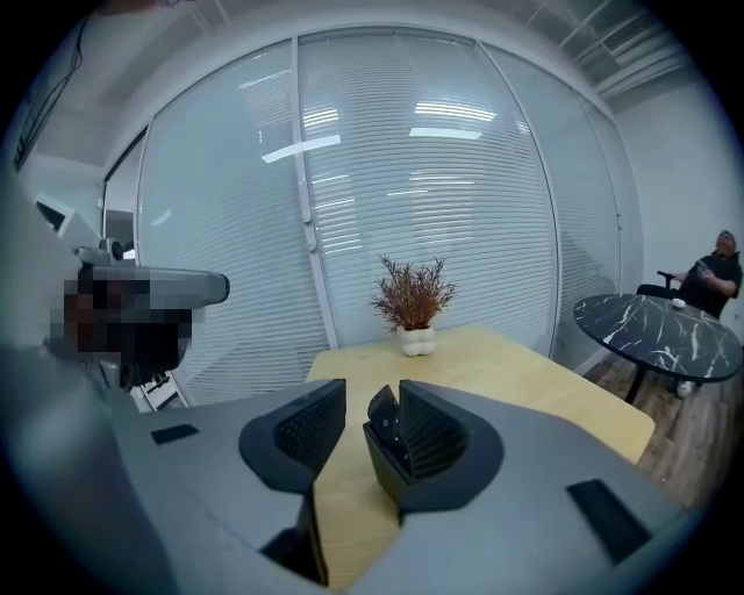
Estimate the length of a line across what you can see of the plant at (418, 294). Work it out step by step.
Physical size ≈ 20.1 cm
Edges: (381, 293), (454, 296)
Apparent size = √((454 - 381)² + (296 - 293)²) = 73 px
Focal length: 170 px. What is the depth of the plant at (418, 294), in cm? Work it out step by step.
Depth = focal length · physical size / apparent size = 170 · 20.1 / 73 = 46.8 cm
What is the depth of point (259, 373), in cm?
65.6
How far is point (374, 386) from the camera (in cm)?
38.1
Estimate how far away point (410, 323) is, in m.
0.466
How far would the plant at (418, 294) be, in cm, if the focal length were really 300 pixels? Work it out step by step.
Depth = focal length · physical size / apparent size = 300 · 20.1 / 73 = 82.6 cm
